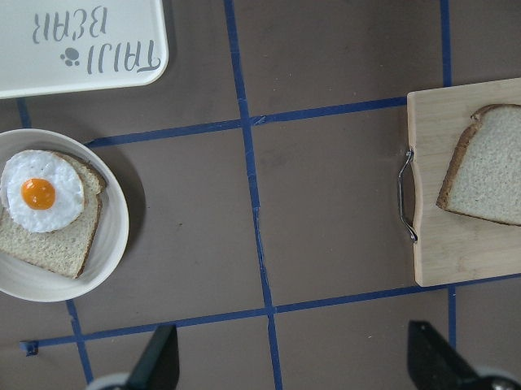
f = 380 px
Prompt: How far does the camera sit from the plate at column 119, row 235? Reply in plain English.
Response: About 435 millimeters.

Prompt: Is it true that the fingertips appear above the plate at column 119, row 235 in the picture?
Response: No.

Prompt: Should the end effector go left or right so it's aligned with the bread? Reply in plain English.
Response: For the bread, it's right.

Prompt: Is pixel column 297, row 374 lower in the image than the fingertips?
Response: Yes.

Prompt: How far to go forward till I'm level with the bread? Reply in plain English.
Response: 279 millimeters along the approach axis.

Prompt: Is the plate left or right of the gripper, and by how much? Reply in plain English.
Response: Something like 177 millimeters to the left.

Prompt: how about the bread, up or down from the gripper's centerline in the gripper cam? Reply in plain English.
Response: Up.

